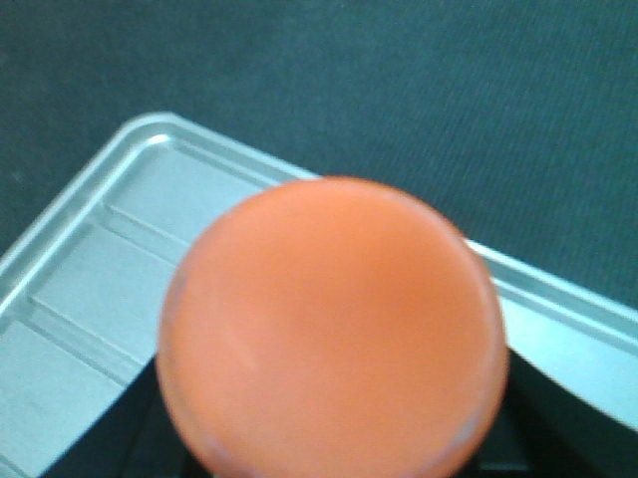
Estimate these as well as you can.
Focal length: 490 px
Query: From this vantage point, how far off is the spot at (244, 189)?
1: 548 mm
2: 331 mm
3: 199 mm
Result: 3: 199 mm
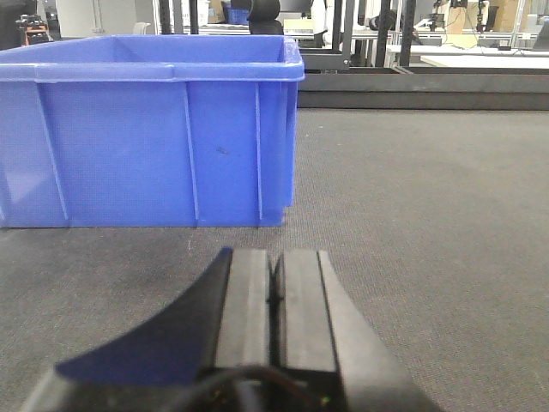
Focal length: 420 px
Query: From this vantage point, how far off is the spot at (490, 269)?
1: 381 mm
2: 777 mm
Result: 1: 381 mm
